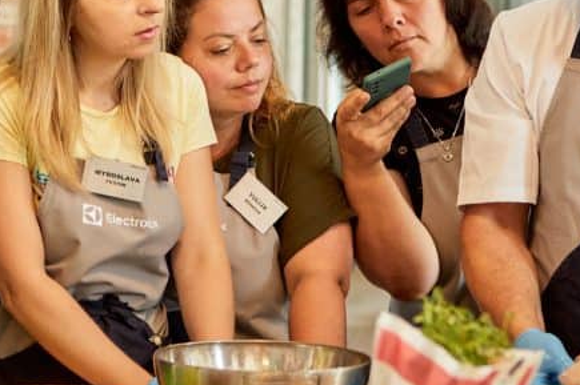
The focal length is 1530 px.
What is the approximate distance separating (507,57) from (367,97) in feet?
0.77

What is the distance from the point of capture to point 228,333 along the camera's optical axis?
245cm

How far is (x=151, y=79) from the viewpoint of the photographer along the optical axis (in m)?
2.46

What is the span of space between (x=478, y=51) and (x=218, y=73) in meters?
0.54

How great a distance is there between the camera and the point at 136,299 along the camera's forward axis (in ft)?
7.85

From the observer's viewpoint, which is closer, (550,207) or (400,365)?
(400,365)

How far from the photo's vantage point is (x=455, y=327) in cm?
149

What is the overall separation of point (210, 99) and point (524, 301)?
2.17 feet

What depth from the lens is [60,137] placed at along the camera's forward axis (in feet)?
7.72

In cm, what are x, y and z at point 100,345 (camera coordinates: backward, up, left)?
(-226, -23, 28)

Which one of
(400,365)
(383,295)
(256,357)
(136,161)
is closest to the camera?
(400,365)

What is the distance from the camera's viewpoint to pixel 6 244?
2.28 meters

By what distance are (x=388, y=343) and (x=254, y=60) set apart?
1298 millimetres

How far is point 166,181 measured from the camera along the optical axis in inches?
95.1

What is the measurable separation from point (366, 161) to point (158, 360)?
0.78m

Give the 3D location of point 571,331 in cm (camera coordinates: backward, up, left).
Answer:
(-245, -22, -44)

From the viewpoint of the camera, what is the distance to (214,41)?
268 centimetres

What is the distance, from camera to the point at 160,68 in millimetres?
2484

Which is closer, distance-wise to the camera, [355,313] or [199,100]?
[199,100]

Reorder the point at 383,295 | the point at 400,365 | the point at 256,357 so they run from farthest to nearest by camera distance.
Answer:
the point at 383,295 → the point at 256,357 → the point at 400,365

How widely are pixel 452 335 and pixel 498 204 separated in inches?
40.1

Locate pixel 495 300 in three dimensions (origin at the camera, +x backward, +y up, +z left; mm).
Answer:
(-2407, -166, -316)
